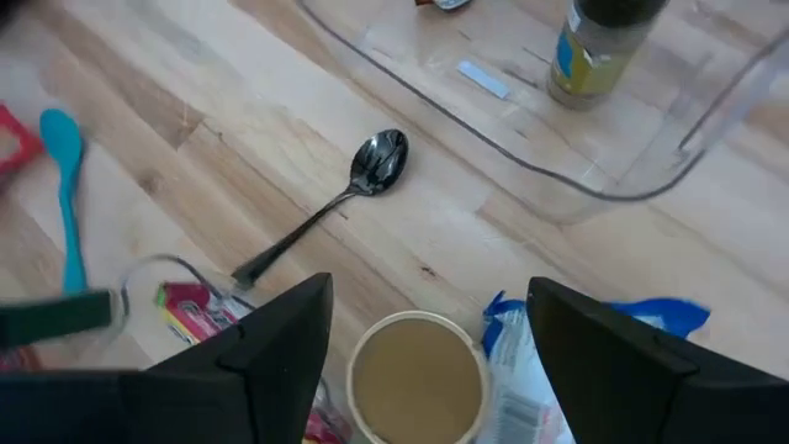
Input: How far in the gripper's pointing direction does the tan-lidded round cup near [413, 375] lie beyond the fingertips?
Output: Roughly 0.04 m ahead of the tips.
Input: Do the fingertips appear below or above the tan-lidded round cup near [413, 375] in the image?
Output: The fingertips appear above the tan-lidded round cup near [413, 375] in the image.
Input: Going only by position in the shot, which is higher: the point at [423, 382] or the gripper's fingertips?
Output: In the shot, the gripper's fingertips appear higher than the point at [423, 382].
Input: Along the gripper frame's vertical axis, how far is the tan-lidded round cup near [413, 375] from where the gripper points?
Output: The gripper should go 0.06 m down.
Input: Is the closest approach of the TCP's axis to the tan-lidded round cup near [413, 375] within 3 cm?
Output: No.
